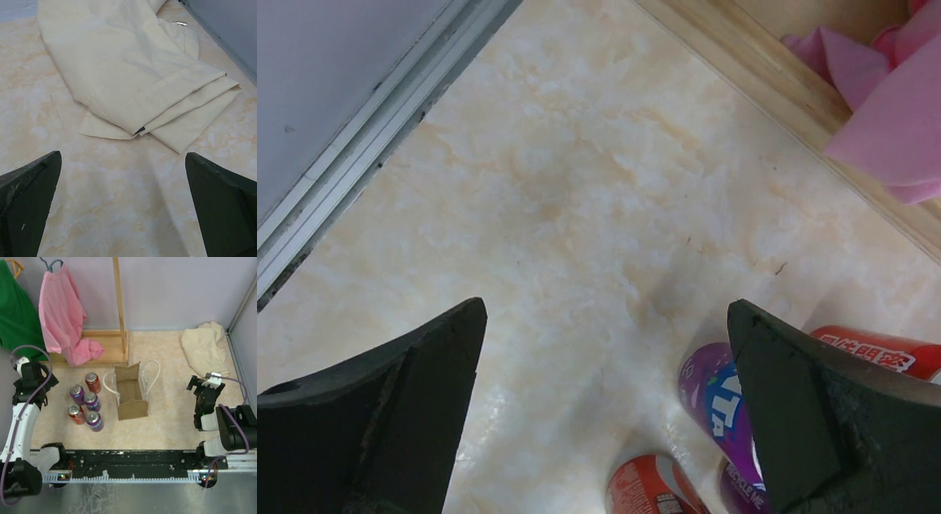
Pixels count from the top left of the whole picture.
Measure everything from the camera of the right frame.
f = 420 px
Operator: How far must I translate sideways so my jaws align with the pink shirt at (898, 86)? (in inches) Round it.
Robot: right 6 in
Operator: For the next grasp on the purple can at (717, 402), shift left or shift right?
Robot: right
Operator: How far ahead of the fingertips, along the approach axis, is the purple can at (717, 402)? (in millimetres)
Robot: 10 mm
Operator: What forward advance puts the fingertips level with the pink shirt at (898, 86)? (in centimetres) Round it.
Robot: 12 cm
